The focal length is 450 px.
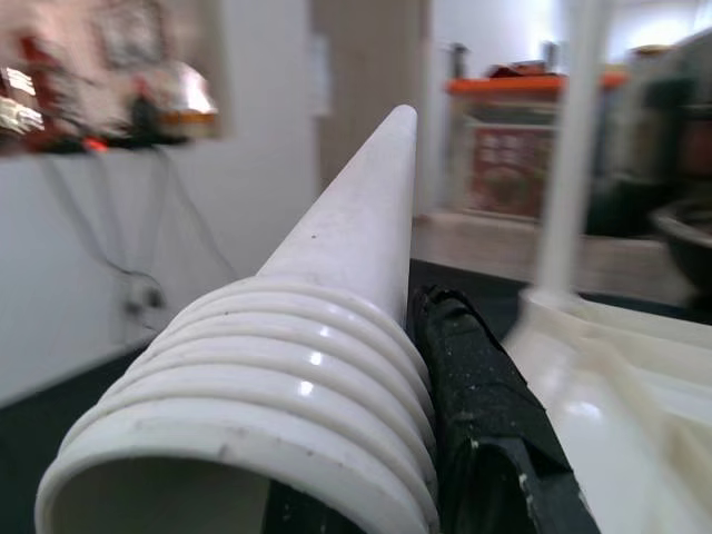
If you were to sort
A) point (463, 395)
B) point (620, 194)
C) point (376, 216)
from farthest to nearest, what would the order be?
point (620, 194) > point (376, 216) > point (463, 395)

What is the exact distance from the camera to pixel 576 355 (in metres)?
0.408

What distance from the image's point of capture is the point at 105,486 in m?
0.066

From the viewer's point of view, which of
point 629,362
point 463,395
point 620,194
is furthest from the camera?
point 620,194

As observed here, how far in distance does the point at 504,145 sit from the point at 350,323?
0.992 metres

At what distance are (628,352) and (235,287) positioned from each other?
1.458 feet

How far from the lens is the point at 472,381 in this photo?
64 mm

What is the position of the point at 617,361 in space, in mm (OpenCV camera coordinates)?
(237, 91, 404)

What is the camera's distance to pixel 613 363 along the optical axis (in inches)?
15.70

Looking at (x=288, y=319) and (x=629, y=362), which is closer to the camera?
(x=288, y=319)

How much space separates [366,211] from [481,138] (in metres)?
0.964

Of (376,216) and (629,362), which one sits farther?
(629,362)

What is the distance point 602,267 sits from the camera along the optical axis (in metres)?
0.870

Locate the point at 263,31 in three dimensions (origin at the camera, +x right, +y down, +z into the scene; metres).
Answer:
(-0.175, -0.438, 0.866)

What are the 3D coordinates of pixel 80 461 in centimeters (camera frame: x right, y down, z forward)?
(-3.5, 2.5, 5.7)

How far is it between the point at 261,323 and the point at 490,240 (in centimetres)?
97.7

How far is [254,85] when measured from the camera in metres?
0.864

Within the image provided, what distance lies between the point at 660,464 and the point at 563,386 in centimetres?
9.2

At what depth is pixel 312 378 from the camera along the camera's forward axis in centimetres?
6.0

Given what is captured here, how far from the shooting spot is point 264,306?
0.065 metres

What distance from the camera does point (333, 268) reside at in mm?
80

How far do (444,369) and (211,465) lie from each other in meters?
0.040
